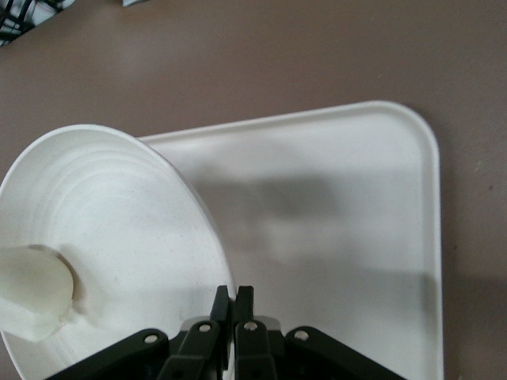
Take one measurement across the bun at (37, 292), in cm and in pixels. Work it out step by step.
True size ≈ 6.3 cm
Edge pixels: (37, 248), (37, 342)
Size in pixels = 342 - 248 = 94 px
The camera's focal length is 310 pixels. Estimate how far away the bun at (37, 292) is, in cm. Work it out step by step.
Depth = focal length * true size / size in pixels = 310 * 6.3 / 94 = 20.8 cm
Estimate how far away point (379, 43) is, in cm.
18.2
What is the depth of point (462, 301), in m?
0.166
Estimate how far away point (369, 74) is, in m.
0.186
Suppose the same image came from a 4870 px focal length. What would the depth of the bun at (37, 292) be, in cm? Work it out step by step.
Depth = focal length * true size / size in pixels = 4870 * 6.3 / 94 = 326.4 cm
